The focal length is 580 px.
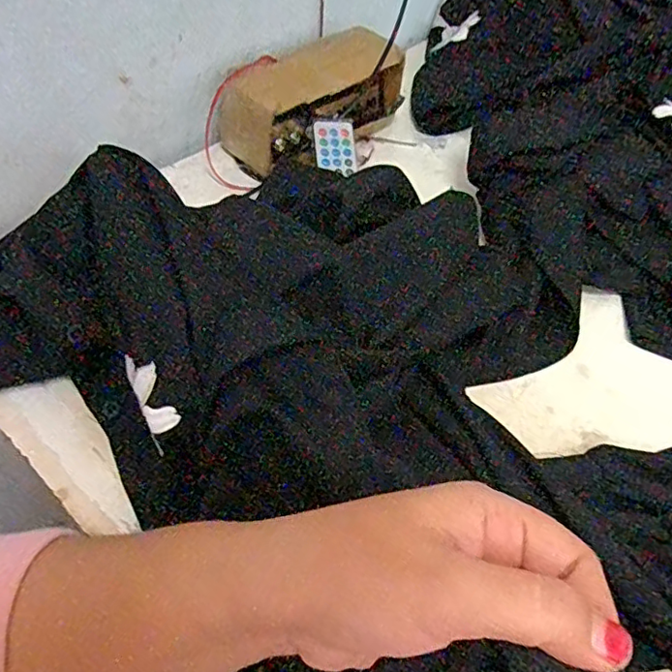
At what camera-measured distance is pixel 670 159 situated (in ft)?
1.740

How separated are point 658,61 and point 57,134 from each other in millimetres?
591

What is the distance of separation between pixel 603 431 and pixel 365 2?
514 millimetres

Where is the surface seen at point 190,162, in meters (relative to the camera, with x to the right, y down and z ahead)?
(-0.139, -0.166, 0.550)

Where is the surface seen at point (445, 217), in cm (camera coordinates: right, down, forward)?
(8.4, -9.0, 43.7)

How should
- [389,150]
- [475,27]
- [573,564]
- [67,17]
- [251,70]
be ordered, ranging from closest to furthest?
[573,564]
[67,17]
[251,70]
[389,150]
[475,27]

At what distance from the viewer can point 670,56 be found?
600 millimetres

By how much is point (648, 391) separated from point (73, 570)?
406mm

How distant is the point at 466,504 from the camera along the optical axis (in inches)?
7.63

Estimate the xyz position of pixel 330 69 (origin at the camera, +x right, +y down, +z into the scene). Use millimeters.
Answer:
(-5, -253, 545)

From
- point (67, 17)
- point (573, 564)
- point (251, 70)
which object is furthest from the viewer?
point (251, 70)

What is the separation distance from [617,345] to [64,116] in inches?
18.81

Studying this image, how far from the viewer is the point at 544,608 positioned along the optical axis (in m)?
0.160

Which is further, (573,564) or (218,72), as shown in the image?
(218,72)

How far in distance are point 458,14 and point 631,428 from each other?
557 mm

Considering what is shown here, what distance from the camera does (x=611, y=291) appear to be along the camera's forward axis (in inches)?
19.41

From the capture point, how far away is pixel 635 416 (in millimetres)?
426

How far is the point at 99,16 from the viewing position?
17.04 inches

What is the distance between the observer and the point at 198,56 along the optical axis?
0.509 meters

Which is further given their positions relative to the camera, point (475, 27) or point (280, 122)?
point (475, 27)

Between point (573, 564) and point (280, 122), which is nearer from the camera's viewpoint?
point (573, 564)

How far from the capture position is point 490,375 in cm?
43.0

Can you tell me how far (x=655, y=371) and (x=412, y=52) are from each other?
497 millimetres
